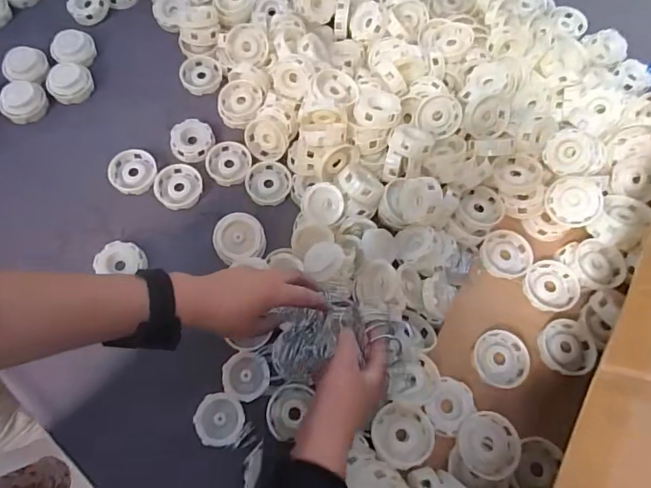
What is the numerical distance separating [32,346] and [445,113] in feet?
1.739

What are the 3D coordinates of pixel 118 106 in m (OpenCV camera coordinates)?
(-0.297, -0.198, 0.636)

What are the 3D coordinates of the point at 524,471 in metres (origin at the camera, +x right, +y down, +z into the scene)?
(0.201, 0.231, 0.490)

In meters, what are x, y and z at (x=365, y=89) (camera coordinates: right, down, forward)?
(0.052, -0.203, 0.590)

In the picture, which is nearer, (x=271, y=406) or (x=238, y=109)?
(x=271, y=406)

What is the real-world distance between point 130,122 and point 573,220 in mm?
597

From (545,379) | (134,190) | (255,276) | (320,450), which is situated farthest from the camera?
(134,190)

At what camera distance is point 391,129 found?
588mm

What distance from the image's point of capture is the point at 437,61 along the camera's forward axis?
0.630m

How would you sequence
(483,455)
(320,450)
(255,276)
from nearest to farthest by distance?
1. (320,450)
2. (255,276)
3. (483,455)

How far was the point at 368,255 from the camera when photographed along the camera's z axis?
0.560 meters

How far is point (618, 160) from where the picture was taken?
0.582m

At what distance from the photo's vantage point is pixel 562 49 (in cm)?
65.7

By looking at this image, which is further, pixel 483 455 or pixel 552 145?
pixel 552 145

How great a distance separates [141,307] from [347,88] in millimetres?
388

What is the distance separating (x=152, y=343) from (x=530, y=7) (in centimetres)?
74.6

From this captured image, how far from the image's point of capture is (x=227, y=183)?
60.4 centimetres

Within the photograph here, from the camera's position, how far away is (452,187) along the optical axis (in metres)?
0.579

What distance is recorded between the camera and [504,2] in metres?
0.683

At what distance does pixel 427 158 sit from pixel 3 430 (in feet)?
3.011

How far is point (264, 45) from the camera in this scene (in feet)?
2.079

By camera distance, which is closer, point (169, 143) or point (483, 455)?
point (483, 455)

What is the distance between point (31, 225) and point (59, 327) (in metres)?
0.362
